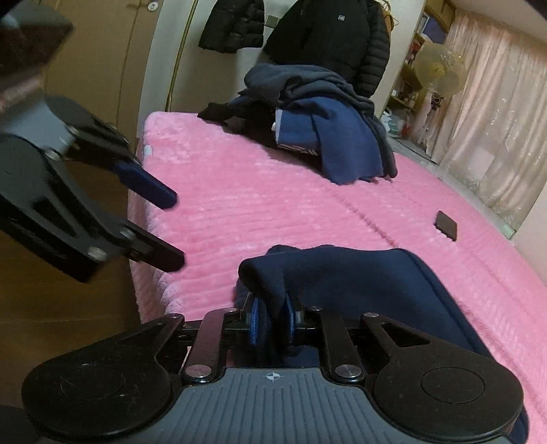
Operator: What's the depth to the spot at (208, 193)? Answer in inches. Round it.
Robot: ~13 in
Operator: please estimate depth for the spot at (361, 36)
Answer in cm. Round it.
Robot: ~91 cm
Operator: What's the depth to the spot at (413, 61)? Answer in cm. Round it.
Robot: ~141 cm
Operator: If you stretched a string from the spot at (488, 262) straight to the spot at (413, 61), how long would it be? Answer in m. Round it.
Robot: ~1.78 m
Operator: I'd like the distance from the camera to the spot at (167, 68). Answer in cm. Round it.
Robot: ~117 cm
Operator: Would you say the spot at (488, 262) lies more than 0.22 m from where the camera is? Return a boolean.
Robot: true
